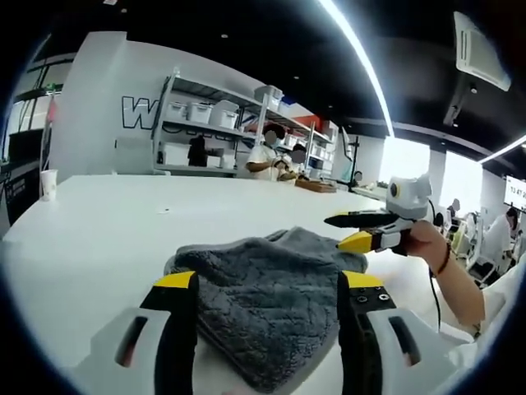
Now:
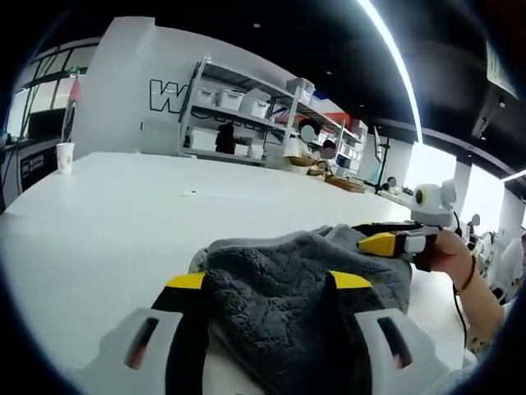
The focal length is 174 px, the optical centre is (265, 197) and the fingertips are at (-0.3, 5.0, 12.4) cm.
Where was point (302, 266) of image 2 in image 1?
[249, 264]
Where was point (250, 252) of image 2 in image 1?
[204, 254]
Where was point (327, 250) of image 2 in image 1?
[270, 251]
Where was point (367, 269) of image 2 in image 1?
[308, 265]
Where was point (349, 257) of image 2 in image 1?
[292, 255]
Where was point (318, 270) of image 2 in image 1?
[262, 267]
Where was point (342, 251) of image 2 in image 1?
[285, 251]
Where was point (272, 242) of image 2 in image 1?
[225, 246]
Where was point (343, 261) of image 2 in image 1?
[285, 259]
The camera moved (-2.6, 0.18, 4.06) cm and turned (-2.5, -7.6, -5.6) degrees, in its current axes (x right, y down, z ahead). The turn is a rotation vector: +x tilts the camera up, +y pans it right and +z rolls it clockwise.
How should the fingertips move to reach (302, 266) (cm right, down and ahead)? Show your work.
Match in image 1: (249, 264)
Lens distortion: too large to triangulate
Estimated depth ≈ 13.1 cm
Right of the camera ≈ 3.0 cm
Down from the camera ≈ 5.6 cm
Offset = (right, down, depth) - fingertips = (3.0, 5.6, 13.1) - (-0.3, 5.0, 12.4) = (3.3, 0.6, 0.7) cm
Between the fingers? maybe
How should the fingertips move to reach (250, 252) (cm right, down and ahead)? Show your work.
Match in image 1: (204, 254)
Lens distortion: too large to triangulate
Estimated depth ≈ 11.3 cm
Right of the camera ≈ -1.1 cm
Down from the camera ≈ 3.7 cm
Offset = (right, down, depth) - fingertips = (-1.1, 3.7, 11.3) - (-0.3, 5.0, 12.4) = (-0.8, -1.3, -1.1) cm
Between the fingers? maybe
